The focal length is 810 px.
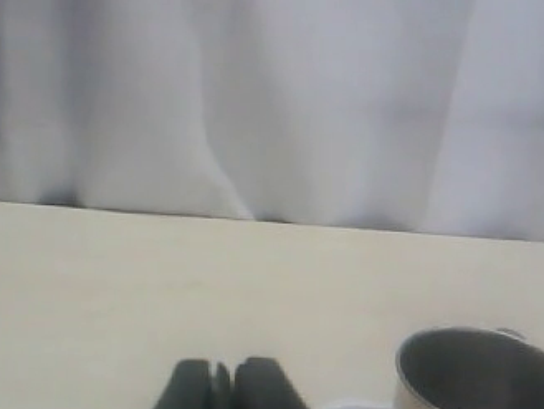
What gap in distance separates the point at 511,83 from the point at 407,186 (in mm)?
115

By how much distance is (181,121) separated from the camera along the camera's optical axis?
66.0cm

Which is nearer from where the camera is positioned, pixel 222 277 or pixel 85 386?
pixel 85 386

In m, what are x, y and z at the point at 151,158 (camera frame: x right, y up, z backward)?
(-0.100, 0.038, -0.673)

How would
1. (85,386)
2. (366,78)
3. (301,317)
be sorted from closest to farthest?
1. (85,386)
2. (301,317)
3. (366,78)

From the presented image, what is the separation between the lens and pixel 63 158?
0.670 metres

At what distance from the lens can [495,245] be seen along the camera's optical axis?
706mm

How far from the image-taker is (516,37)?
0.649m

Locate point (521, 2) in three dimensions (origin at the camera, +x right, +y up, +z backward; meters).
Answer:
(0.189, 0.153, -0.638)

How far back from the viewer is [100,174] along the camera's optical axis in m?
0.678

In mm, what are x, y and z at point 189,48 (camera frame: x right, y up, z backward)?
(-64, 121, -635)

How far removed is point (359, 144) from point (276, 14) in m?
0.128

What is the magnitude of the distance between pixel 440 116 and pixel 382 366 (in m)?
0.241

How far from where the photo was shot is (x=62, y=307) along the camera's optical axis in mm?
550

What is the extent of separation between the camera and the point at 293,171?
68.5 cm

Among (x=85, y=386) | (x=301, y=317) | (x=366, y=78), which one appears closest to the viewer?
(x=85, y=386)

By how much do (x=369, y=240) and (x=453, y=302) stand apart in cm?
10.7

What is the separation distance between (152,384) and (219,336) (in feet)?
0.227

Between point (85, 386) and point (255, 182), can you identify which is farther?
point (255, 182)

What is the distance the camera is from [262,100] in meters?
0.656

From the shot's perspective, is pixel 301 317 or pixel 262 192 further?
pixel 262 192

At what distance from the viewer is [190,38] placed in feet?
2.075

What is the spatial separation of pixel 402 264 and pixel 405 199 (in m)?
0.068
